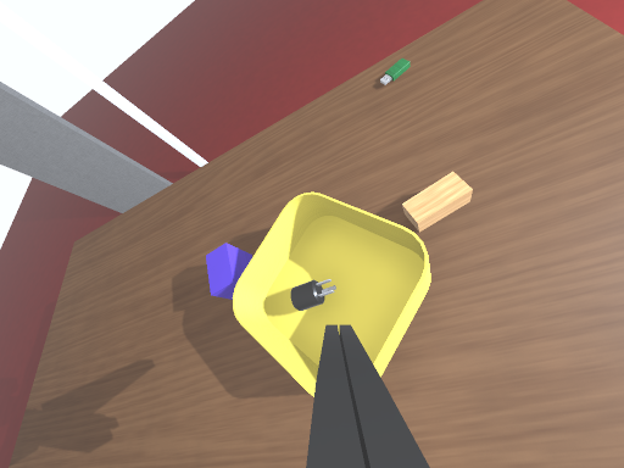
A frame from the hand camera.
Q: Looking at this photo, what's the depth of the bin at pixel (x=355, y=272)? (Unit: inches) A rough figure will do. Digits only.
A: 11
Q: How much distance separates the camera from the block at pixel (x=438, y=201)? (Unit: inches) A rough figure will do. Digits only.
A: 10
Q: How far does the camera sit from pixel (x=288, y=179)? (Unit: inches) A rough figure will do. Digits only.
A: 15
